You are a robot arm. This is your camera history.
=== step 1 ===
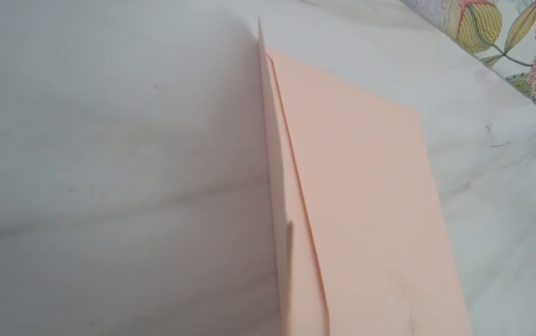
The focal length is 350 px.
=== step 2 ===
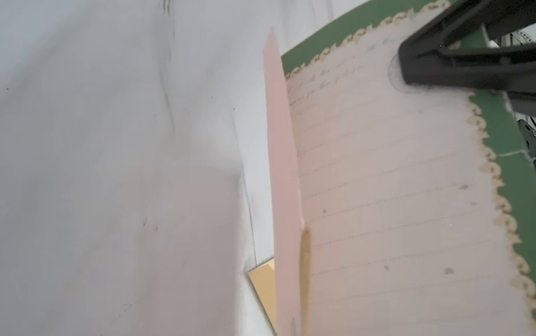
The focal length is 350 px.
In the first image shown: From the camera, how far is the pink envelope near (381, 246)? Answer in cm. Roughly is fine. 15 cm
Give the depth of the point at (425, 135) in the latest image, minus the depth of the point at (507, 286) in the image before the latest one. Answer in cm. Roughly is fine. -8 cm
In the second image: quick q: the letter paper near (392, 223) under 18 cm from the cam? yes
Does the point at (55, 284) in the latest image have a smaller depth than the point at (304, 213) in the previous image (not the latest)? no
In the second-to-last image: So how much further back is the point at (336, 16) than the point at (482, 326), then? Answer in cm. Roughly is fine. 4 cm
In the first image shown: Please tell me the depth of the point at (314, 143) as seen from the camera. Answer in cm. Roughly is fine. 15 cm
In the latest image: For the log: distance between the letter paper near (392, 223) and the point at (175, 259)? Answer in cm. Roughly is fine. 16 cm
